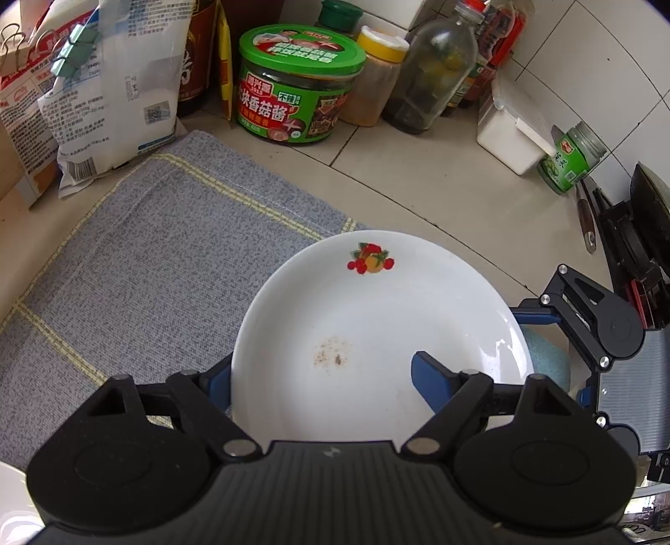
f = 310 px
Question: is the grey checked cloth @ (x=159, y=260) closer than 200 mm to the camera
Yes or no?
Answer: Yes

Question: How much distance separates the camera from the white plate @ (x=377, y=318) (millimeters)? Roughly is fine. Tell me briefly.
Answer: Maybe 176 mm.

Question: Is the spot at pixel (x=487, y=250) at less than 200 mm from the camera? Yes or no?
Answer: No

Question: How far back from the lens is the spot at pixel (x=491, y=345) (millimeters)? Roughly is fine. Tell me briefly.
Answer: The depth is 180 mm.

Question: What's the straight distance from the white plate @ (x=377, y=318) over to the spot at pixel (x=362, y=349) (millimeters)? Roughly is fine. Tell me briefly.
Answer: Around 21 mm.

Question: What's the camera depth reading for the spot at pixel (x=420, y=27) (millimeters)? Roughly is fine. Tell me briefly.
Answer: Estimated at 241 mm.

Question: Is the spot at pixel (x=362, y=349) nearer the camera than the spot at pixel (x=300, y=161), or is it the reverse? Tell me briefly.
Answer: The spot at pixel (x=362, y=349) is in front.

